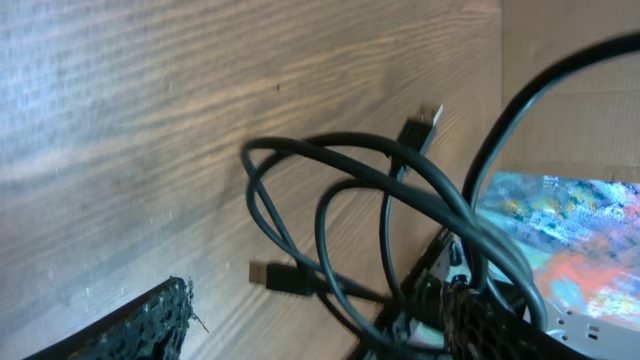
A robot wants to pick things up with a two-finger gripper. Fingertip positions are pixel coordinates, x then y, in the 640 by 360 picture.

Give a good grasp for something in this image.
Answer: [[276, 170], [338, 149]]

